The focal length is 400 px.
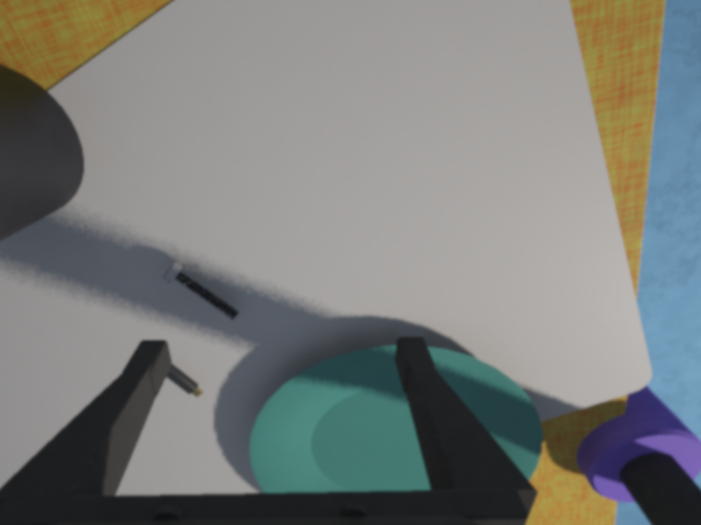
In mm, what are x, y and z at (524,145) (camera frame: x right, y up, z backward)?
(100, 68, -244)

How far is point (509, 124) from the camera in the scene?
9.36 inches

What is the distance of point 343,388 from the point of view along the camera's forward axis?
311 millimetres

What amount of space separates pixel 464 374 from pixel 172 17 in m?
0.29

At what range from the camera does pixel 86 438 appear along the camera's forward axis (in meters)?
0.09

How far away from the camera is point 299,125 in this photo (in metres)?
0.23

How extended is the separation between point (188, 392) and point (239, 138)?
201 mm

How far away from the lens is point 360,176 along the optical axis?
0.807 ft

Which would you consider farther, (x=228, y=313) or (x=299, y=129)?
(x=228, y=313)

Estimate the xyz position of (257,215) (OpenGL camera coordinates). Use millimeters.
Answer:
(-60, 30, -254)

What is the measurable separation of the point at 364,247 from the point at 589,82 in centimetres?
15.4

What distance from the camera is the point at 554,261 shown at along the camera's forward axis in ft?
0.92

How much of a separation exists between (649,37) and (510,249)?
0.425ft

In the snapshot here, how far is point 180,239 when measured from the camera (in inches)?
10.16

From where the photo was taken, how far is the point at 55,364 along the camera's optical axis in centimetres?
29.9
